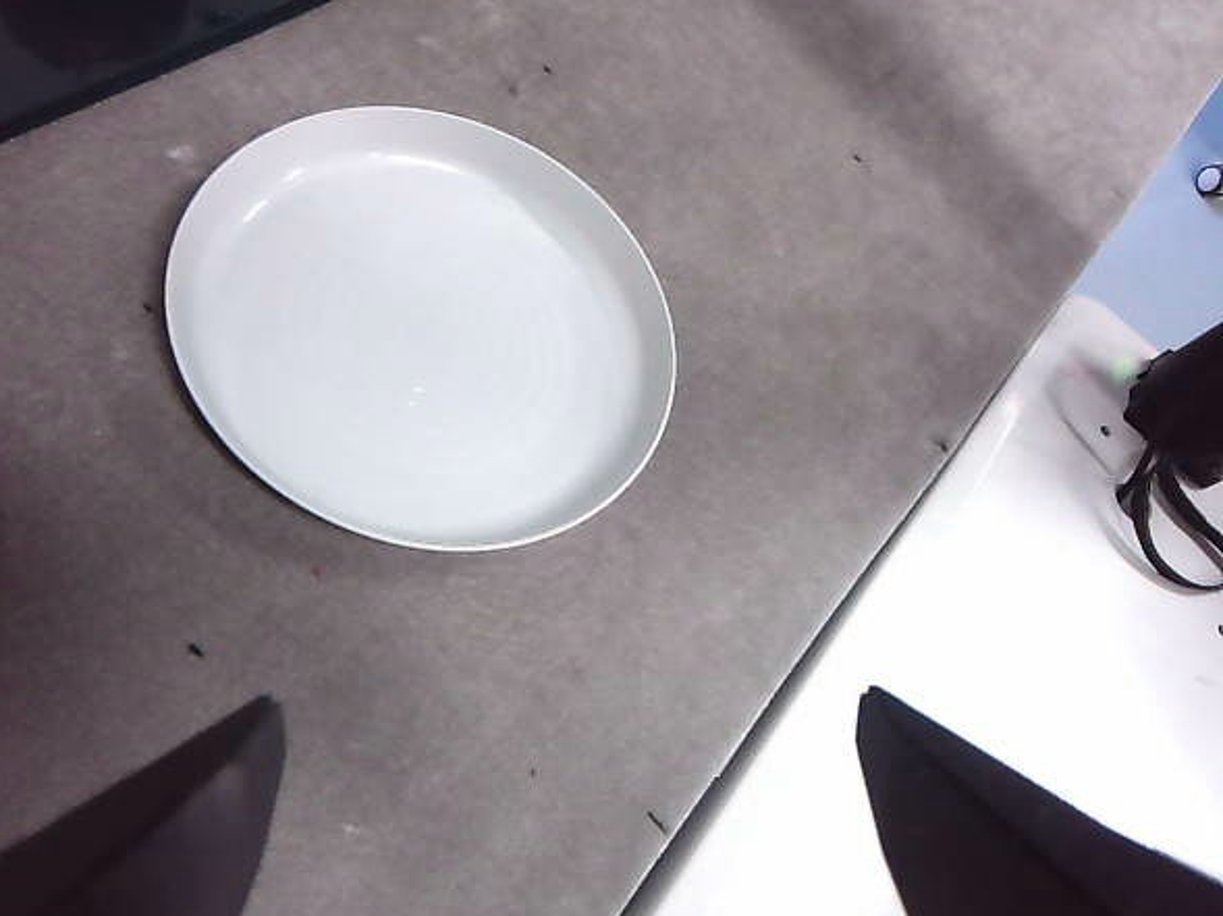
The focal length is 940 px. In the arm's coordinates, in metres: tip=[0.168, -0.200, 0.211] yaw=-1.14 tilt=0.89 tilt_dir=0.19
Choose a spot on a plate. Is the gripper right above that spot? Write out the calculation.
Plate: at (418, 322)
Spot straight below the gripper: (402, 882)
Error right in the image ≈ -0.012 m
Error up in the image ≈ 0.195 m
Image right, in the arm's axes = (cos(yaw), sin(yaw)) = (cos(-1.14), sin(-1.14)) = (0.418, -0.909)
Image up, in the arm's axes = (-sin(yaw), cos(yaw)) = (0.909, 0.418)
Move = error right × image right + error up × image up = -0.012 × (0.418, -0.909) + 0.195 × (0.909, 0.418) = (0.172, 0.092) m
Target = tip + move = (0.168, -0.200) + (0.172, 0.092) = (0.340, -0.108) m
Distance to move = √(0.172² + 0.092²) = 0.195 m
Lined up (within 0.02 m)? 0.195 ≥ 0.02, so no
